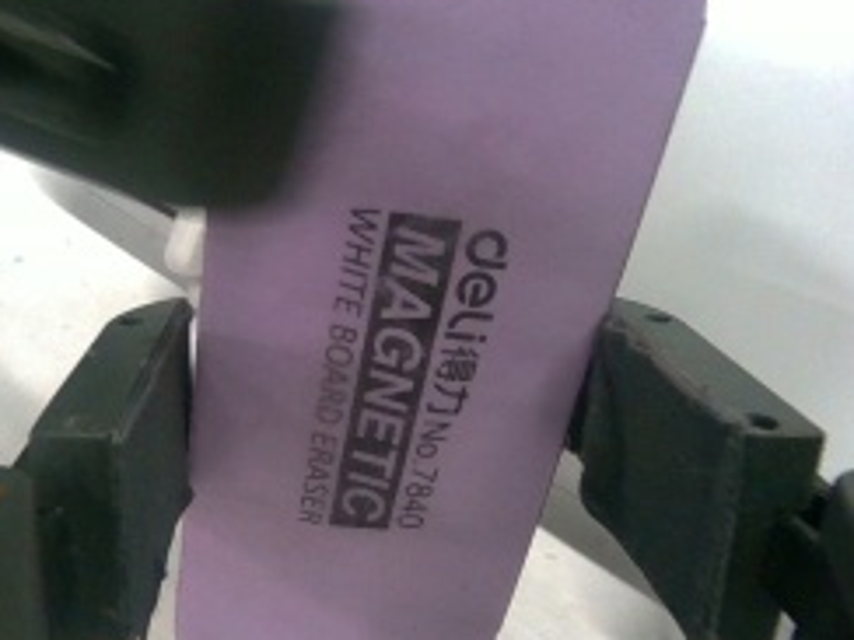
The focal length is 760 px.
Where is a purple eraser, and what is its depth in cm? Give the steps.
Location: (407, 285)
Opposite edges: (207, 271), (605, 305)
Size in the image = √((605 - 207)² + (305 - 271)²) = 399 px
Physical size ≈ 4.4 cm
Depth = focal length · physical size / size in the image = 760 · 4.4 / 399 = 8.4 cm
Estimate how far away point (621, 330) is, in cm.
8.5
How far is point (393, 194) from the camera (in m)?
0.078
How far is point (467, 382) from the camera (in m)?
0.087
